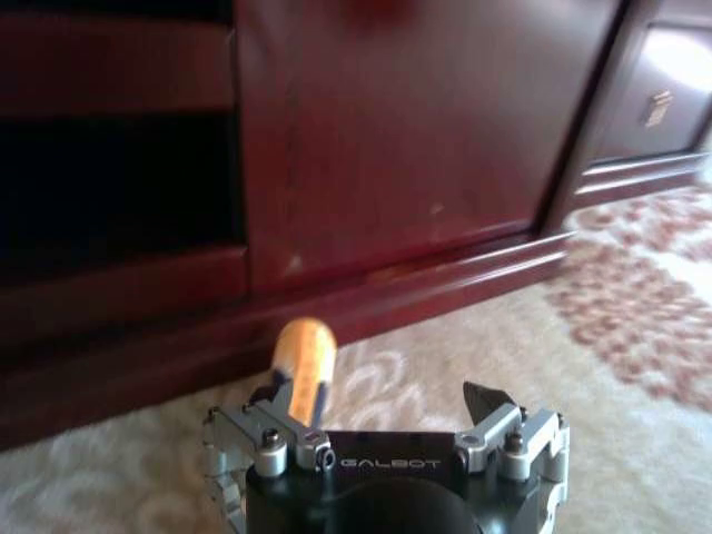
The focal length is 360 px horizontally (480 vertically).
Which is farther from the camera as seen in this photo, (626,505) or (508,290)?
(508,290)

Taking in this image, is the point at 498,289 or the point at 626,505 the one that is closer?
the point at 626,505

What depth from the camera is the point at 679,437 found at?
1.374ft

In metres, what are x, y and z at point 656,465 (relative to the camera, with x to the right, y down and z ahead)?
(0.326, 0.160, 0.395)

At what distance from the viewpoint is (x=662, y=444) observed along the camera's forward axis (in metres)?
0.41

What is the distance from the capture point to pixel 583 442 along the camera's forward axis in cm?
39.9

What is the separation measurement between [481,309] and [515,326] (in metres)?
0.05

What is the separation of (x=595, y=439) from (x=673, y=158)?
2.279 ft

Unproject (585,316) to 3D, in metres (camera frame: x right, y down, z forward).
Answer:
(0.329, 0.049, 0.525)

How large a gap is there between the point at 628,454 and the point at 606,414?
3.8 centimetres

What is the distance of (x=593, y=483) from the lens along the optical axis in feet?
1.22

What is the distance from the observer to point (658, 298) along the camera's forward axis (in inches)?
22.48

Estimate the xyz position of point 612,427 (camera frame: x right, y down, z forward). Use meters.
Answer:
(0.292, 0.136, 0.416)

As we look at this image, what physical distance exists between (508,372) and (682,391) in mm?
232

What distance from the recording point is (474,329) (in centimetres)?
48.7

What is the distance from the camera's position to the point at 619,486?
37.5 centimetres

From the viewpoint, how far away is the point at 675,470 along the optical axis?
0.39 meters

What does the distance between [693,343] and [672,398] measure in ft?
0.38

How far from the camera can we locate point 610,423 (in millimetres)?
420

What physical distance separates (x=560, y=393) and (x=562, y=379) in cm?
1.9
